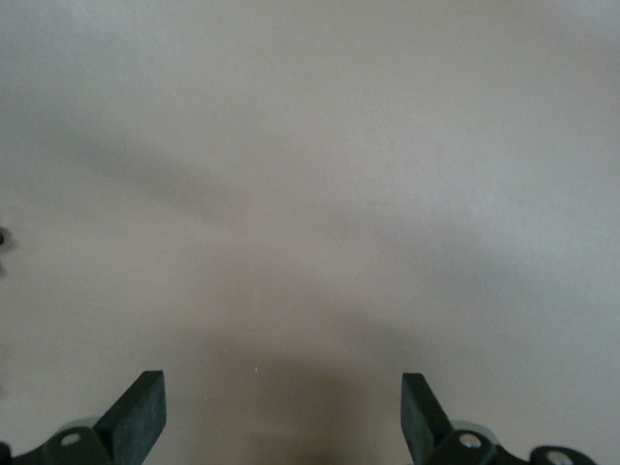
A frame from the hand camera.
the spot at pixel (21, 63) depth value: 30 cm
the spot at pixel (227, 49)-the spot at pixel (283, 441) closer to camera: the spot at pixel (227, 49)
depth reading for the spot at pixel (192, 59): 31 cm
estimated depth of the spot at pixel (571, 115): 35 cm
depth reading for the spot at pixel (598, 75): 34 cm
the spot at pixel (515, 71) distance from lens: 33 cm
